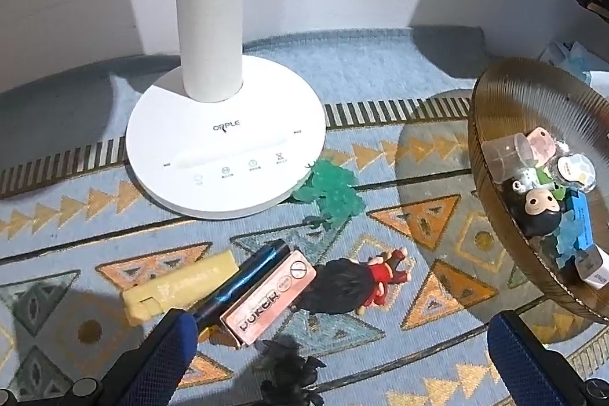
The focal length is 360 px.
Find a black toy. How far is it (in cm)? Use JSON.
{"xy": [292, 380], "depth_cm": 19.9}
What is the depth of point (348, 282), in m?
0.209
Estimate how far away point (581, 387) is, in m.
0.064
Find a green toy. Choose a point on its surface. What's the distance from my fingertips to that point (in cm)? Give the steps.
Where the fingertips would meet: at (338, 303), depth ≈ 13.1 cm
Green toy: at (334, 188), depth ≈ 25.0 cm
Ahead = object depth - fingertip depth = 25.0 - 13.1 = 11.9 cm
Right of the fingertips ≈ -0.3 cm
Down from the fingertips ≈ -5.0 cm
Total distance = √(ahead² + right² + down²) = √(11.9² + (-0.3)² + (-5.0)²) = 12.9 cm
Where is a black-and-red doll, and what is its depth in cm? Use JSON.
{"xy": [360, 282], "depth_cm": 21.2}
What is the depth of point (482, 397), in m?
0.214
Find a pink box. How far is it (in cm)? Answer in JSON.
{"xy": [267, 296], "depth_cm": 17.6}
